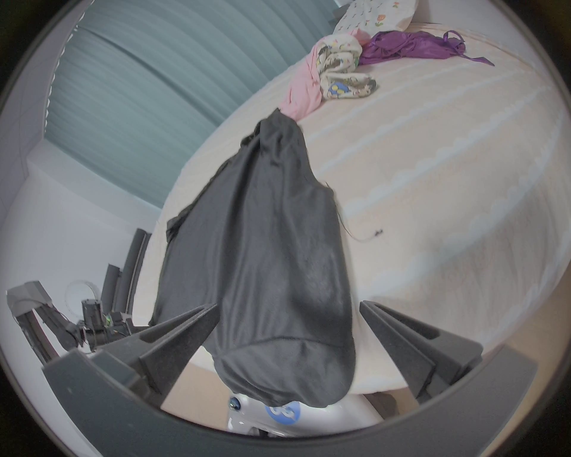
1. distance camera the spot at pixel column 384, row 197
I'd say 13 cm.
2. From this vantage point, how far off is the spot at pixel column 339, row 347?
Around 9 cm.
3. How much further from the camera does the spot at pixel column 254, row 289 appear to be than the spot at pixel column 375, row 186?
by 3 cm
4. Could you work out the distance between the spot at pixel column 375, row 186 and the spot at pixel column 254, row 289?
~17 cm
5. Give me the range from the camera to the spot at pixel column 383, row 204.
Maybe 12 cm.
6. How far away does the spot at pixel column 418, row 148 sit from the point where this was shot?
It's roughly 12 cm from the lens.
